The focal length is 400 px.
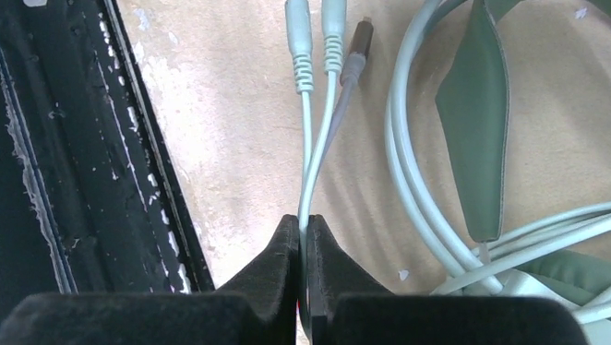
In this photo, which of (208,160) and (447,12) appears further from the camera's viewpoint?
(208,160)

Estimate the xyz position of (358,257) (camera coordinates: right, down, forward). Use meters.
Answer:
(0.028, 0.045, 0.211)

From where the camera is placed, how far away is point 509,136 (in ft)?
0.684

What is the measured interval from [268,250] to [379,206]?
11.6cm

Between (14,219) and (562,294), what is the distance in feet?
0.841

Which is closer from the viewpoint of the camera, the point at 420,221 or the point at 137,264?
the point at 420,221

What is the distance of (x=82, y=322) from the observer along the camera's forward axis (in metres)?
0.032

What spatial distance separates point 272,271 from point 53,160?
18.5 centimetres

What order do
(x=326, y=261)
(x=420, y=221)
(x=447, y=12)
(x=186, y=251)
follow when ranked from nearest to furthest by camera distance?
(x=326, y=261) < (x=420, y=221) < (x=447, y=12) < (x=186, y=251)

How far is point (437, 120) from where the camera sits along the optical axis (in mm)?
211

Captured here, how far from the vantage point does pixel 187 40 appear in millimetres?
222

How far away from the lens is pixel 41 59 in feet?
0.729

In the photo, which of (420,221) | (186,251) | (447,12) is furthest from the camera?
(186,251)

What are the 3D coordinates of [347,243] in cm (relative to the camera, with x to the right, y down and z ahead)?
(2.2, 3.8, 21.2)

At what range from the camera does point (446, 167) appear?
0.210 meters

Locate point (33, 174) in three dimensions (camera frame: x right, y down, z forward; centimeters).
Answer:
(-14.7, 0.1, 21.5)

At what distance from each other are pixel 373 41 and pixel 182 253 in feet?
0.502

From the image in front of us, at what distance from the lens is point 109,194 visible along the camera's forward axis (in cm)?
21.7

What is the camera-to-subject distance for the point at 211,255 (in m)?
0.216

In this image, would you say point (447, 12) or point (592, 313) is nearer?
point (592, 313)

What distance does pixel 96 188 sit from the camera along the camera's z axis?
0.711 ft

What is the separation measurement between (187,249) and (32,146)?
0.103 meters

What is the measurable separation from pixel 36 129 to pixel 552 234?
273mm
